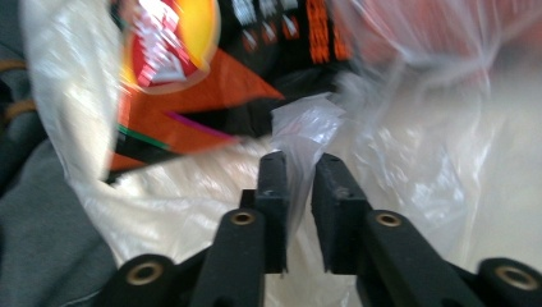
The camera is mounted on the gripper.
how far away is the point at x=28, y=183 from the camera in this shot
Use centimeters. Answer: 21.0 cm.
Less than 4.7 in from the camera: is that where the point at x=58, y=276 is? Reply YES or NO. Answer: NO.
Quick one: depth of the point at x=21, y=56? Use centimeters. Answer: Close to 26.8 cm.
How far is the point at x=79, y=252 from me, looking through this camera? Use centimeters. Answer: 20.6 cm or so.
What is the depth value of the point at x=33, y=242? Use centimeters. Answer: 20.4 cm, roughly.
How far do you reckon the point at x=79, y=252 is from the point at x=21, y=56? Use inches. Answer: It comes to 8.1 in.
